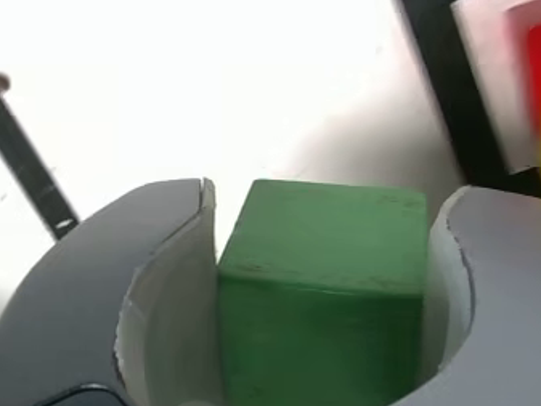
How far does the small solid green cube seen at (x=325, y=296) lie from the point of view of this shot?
Somewhere near 11.3 cm.
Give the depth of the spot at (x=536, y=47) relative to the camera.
19.4 cm.
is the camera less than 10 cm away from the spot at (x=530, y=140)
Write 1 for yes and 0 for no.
0
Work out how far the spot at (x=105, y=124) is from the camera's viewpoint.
The camera is 27.6 cm from the spot at (x=105, y=124).
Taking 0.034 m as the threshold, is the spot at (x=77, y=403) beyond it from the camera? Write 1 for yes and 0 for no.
1
